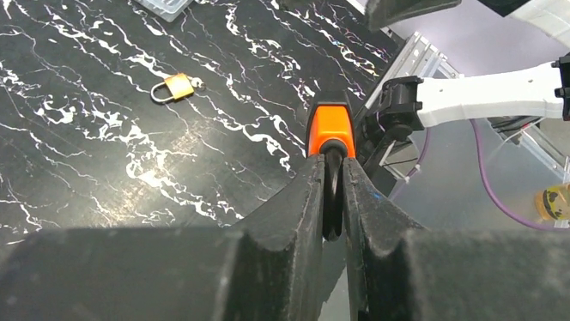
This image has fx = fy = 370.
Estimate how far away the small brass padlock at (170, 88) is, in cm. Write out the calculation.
True span ≈ 7.5 cm
Edge pixels: (150, 96), (199, 78)
Apparent span = √((199 − 150)² + (96 − 78)²) = 52 px
Depth = focal length × true span ÷ apparent span = 370 × 7.5 ÷ 52 = 53.4 cm
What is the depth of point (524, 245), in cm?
3.2
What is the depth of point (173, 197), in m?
0.506
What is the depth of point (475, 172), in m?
0.776
